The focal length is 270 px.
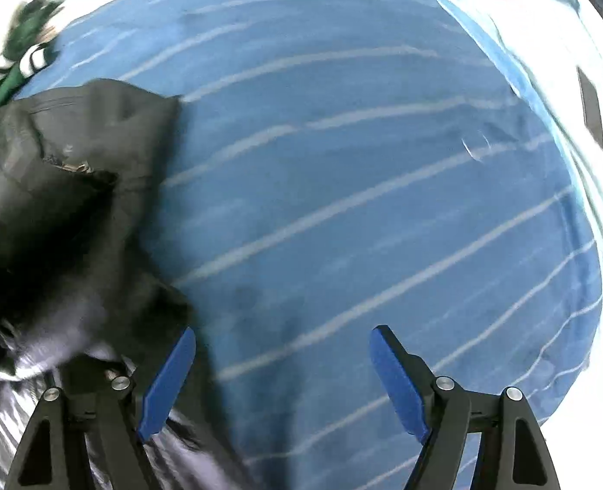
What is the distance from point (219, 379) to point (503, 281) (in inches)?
9.66

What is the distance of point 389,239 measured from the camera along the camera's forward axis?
6.99 inches

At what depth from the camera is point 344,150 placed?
0.18 m

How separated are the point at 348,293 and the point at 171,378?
120mm

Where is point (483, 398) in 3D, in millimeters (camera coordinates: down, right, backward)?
(50, 63, -63)

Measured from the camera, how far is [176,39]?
17.6cm

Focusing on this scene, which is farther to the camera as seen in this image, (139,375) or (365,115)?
(365,115)

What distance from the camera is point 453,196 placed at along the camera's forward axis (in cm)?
19.0

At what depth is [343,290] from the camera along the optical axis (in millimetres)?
170

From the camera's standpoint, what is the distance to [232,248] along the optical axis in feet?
0.54

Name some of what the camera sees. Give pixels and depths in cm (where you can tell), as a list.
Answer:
- jacket (46, 206)
- blue sheet (349, 180): 17.9 cm

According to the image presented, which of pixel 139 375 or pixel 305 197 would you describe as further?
pixel 305 197

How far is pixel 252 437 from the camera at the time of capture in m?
0.15

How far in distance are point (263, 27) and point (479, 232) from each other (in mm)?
265

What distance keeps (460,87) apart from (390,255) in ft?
0.69

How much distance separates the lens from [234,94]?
0.576 feet

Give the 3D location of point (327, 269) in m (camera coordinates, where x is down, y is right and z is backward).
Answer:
(0.015, 0.017, -0.170)

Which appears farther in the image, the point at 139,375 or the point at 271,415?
the point at 271,415
